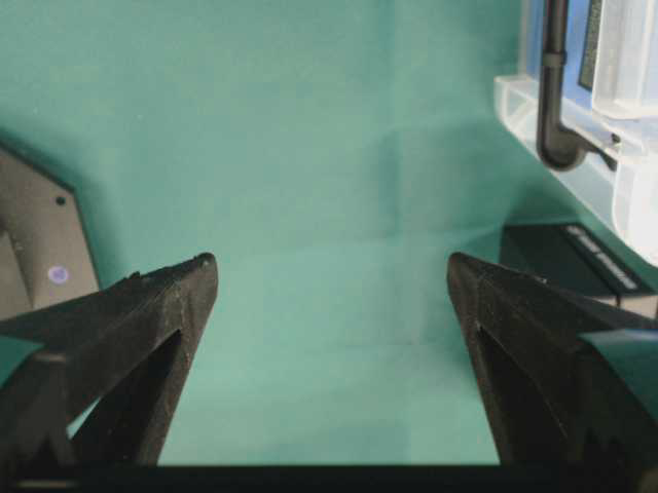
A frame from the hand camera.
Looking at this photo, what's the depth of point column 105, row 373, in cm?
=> 10.2
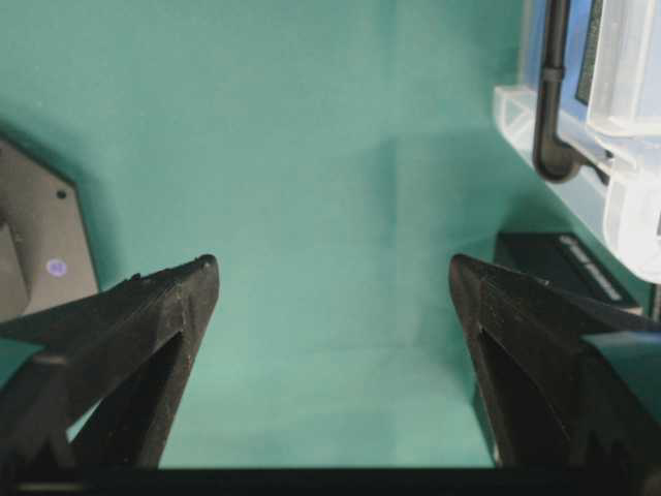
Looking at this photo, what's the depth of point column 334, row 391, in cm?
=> 46.3
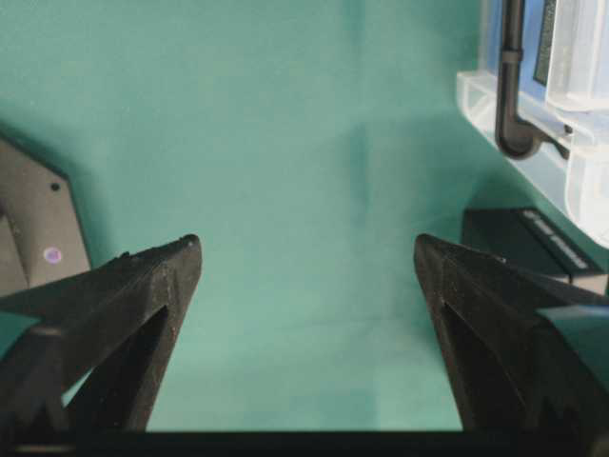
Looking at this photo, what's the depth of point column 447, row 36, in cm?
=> 35.9
